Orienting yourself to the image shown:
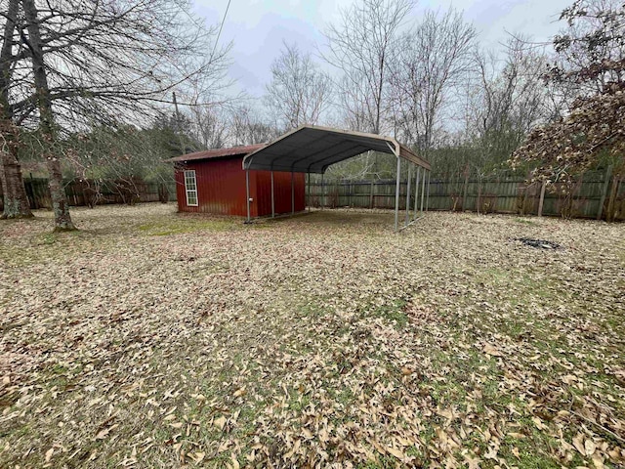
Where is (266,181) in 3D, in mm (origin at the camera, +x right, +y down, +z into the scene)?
(-1947, -2234, 11023)

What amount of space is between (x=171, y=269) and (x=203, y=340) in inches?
97.8

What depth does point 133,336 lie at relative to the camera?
279cm

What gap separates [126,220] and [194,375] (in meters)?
10.3

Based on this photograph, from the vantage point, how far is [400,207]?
13.6 metres

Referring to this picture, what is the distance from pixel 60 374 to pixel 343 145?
9027 mm

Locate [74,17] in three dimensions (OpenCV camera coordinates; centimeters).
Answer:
(-488, -446, 539)

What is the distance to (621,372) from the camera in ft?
7.18

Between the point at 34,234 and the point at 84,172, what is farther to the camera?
the point at 34,234

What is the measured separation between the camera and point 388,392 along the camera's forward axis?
2.05 metres

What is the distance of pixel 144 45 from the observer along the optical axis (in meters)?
5.96

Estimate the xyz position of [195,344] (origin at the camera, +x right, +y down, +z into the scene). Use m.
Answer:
(-1.18, 1.11, 2.66)

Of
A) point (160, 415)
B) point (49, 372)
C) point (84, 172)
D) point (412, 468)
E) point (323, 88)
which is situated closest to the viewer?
point (412, 468)

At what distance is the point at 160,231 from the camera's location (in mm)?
8188

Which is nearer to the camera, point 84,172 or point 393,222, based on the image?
point 84,172

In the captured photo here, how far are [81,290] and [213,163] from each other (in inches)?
339

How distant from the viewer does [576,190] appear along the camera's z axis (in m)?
9.57

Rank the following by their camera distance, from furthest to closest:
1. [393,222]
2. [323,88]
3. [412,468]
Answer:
[323,88]
[393,222]
[412,468]

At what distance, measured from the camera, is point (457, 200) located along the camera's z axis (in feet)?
40.8

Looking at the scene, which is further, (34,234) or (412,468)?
(34,234)

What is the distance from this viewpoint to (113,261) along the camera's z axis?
5.16m

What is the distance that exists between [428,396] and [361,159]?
53.5ft

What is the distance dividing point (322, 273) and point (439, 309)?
6.26 feet
